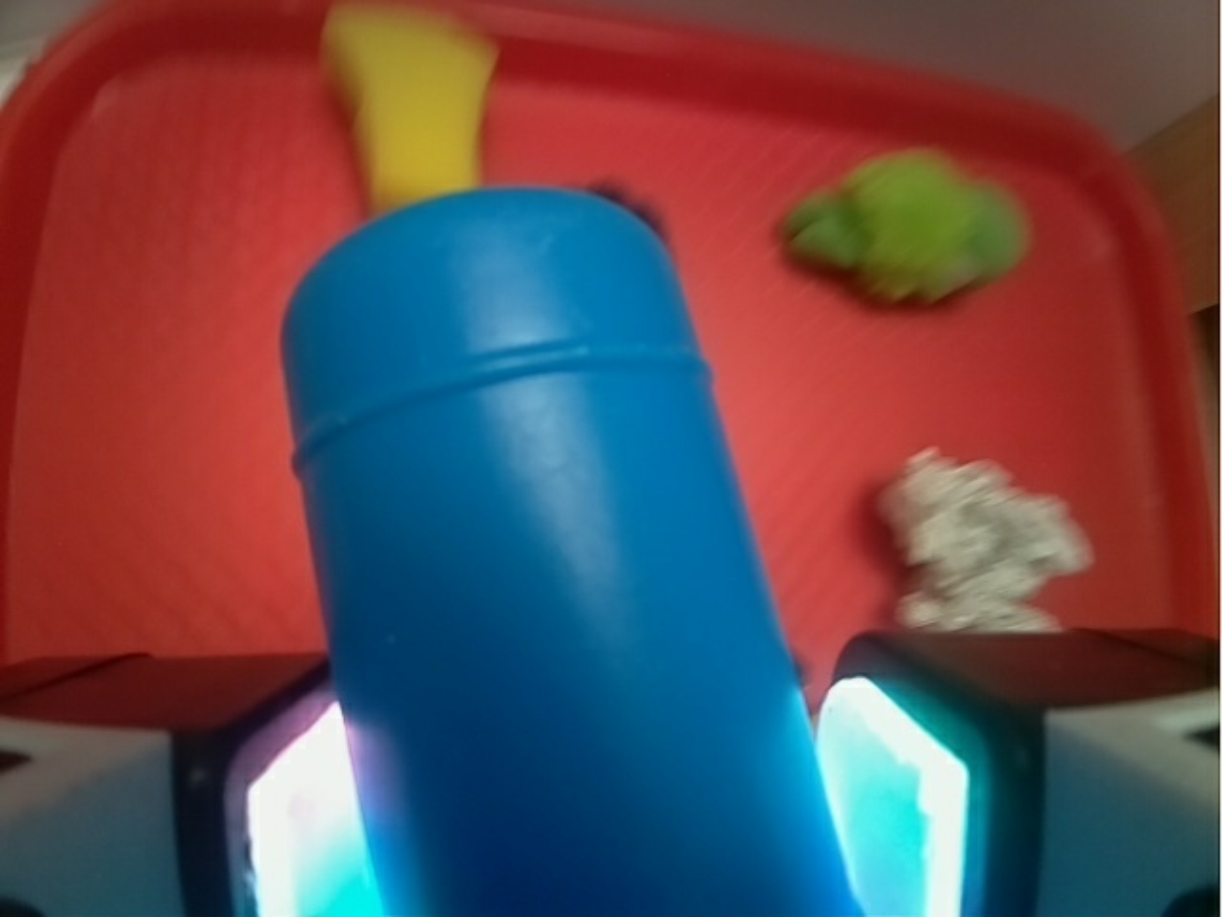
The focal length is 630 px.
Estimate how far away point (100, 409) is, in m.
0.159
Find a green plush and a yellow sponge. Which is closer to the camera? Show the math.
Green plush: at (923, 230), depth ≈ 19.0 cm
Yellow sponge: at (413, 75), depth ≈ 16.1 cm
Depths: 16.1 < 19.0
Closer: yellow sponge
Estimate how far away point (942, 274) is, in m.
0.198
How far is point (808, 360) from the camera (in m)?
0.207
